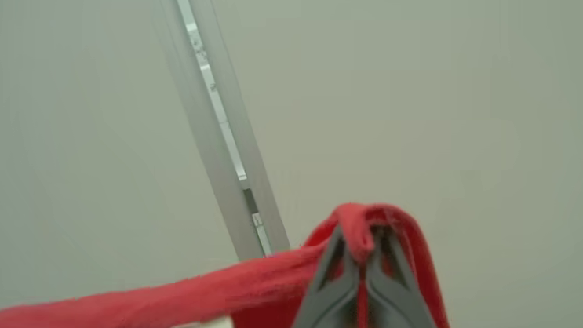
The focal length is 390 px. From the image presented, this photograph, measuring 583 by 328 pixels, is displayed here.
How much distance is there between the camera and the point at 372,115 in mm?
527

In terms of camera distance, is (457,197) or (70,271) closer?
(457,197)

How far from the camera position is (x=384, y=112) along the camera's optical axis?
1.715 feet

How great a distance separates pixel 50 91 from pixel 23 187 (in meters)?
0.16

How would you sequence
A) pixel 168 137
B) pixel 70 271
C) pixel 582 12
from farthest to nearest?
pixel 70 271 > pixel 168 137 > pixel 582 12

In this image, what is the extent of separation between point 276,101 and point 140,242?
0.30 metres

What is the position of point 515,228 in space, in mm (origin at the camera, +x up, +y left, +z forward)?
(-90, -317, 505)

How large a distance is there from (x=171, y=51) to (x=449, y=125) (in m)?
0.39

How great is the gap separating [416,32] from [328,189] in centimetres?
24.0

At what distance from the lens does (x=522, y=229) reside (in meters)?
0.50

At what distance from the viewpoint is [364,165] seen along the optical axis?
1.769 feet

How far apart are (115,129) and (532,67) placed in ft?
1.90

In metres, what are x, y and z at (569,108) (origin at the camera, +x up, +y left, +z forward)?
(0.076, -0.364, 0.469)

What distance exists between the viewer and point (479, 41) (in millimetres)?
482

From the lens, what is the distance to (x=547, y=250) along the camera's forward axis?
0.50 meters

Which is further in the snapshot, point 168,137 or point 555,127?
point 168,137

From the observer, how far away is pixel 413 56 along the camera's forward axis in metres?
0.50

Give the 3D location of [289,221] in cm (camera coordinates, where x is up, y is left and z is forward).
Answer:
(-8.5, 0.2, 57.2)

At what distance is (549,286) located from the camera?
0.50m

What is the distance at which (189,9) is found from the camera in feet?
1.82

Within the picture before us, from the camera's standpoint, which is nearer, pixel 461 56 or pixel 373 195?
pixel 461 56

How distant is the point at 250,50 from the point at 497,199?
39.6 cm

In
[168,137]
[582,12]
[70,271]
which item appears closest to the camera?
[582,12]
